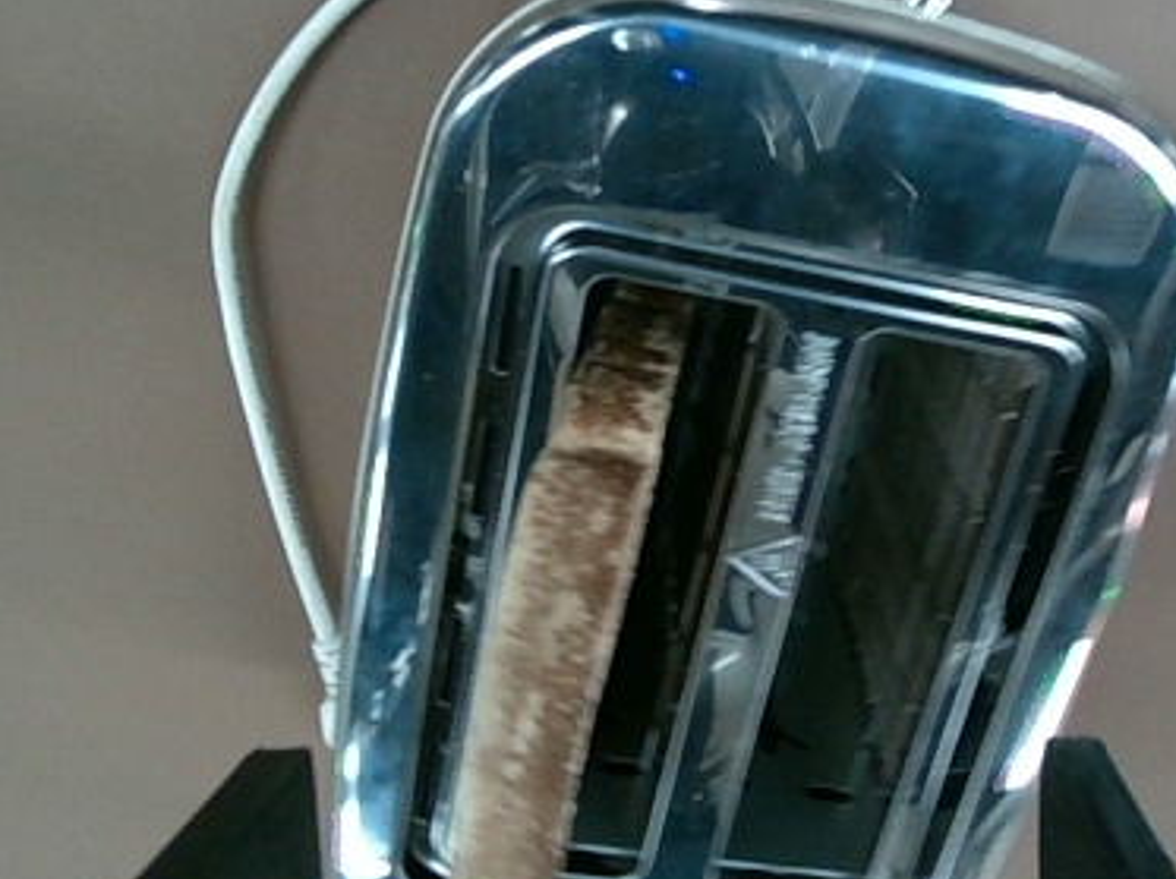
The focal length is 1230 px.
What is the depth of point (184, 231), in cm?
39.2
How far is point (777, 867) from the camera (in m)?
0.280
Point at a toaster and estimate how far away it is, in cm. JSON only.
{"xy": [799, 304], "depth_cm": 22.4}
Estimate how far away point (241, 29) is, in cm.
37.2
